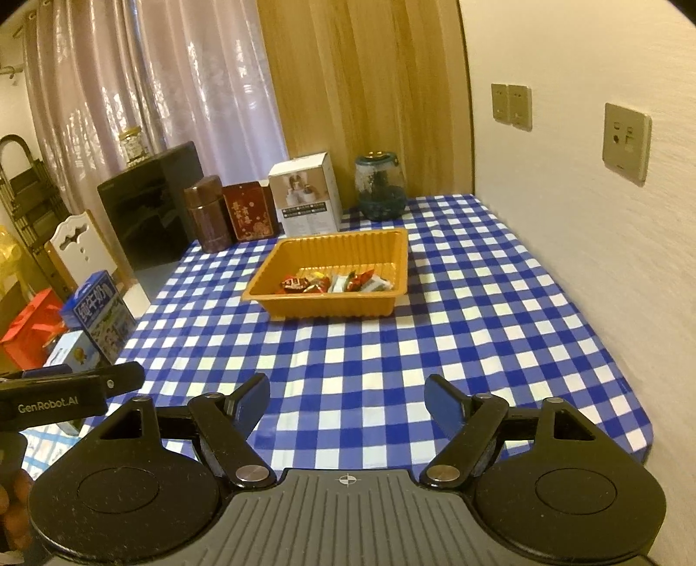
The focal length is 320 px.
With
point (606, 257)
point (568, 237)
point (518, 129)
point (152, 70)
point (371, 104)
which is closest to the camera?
point (606, 257)

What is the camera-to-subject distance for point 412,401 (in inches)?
14.82

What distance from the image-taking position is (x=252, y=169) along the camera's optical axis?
5.398 feet

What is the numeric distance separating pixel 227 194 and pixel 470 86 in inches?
27.78

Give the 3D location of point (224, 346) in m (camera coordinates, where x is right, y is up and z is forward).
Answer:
(-0.207, -0.076, 0.516)

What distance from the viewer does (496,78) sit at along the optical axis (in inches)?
21.32

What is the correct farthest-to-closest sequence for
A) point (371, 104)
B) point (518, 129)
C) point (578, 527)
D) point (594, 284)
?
point (371, 104), point (518, 129), point (594, 284), point (578, 527)

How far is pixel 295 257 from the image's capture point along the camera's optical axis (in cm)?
68.0

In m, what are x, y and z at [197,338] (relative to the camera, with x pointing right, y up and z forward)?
(-0.272, -0.067, 0.541)

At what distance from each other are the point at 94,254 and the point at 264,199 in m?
1.208

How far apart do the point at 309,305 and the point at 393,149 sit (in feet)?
1.746

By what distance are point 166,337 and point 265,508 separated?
60.9 cm

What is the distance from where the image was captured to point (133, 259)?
1.047 m

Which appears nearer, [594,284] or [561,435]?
[561,435]

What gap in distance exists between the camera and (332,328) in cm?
51.4

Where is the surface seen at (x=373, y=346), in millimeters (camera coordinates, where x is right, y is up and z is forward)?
(38, -64, 467)

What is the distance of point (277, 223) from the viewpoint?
2.782 ft

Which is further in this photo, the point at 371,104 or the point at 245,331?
the point at 371,104

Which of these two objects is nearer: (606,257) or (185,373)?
(606,257)

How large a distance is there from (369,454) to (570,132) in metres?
0.541

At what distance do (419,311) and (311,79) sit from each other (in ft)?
2.081

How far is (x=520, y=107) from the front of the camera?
1.605ft

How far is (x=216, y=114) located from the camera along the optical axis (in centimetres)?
141.9
